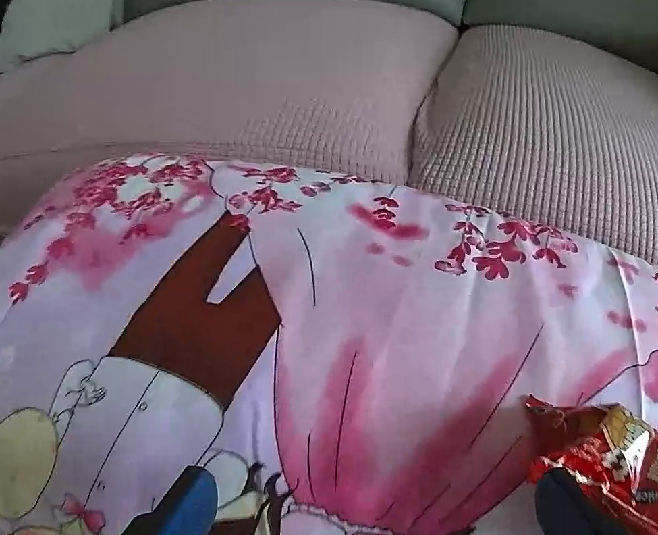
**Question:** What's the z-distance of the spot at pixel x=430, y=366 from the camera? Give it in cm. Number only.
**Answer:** 19.6

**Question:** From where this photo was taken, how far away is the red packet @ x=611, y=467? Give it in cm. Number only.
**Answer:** 11.6

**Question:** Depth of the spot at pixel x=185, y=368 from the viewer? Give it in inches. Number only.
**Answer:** 7.6

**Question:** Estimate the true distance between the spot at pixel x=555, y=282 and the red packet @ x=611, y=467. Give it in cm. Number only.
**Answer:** 13.4

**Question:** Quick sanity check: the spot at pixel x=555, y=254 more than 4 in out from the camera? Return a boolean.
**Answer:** true

